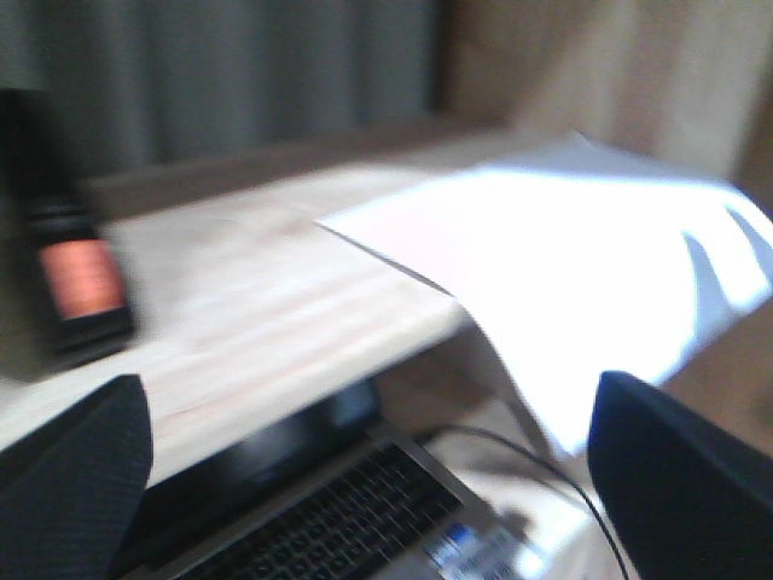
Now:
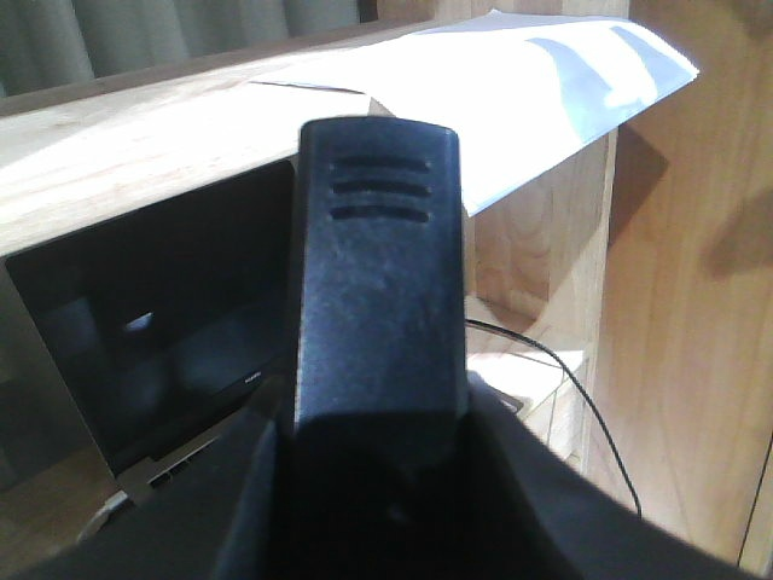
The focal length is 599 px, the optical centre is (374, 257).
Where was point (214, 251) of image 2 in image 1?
hidden
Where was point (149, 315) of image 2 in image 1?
hidden
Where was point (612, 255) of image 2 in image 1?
hidden
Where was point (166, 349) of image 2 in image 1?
hidden
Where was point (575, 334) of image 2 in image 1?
hidden
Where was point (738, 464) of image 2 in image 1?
out of view
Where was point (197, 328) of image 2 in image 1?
hidden
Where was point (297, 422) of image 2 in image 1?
moved
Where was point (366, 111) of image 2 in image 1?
[453, 319]
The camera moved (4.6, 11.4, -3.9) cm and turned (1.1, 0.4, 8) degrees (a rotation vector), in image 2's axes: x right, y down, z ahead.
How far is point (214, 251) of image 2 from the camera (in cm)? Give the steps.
Same point in image 1: hidden, so can't triangulate
Depth by eye: about 59.4 cm
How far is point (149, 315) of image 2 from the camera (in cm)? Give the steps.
Same point in image 1: hidden, so can't triangulate
Depth by eye: about 56.0 cm
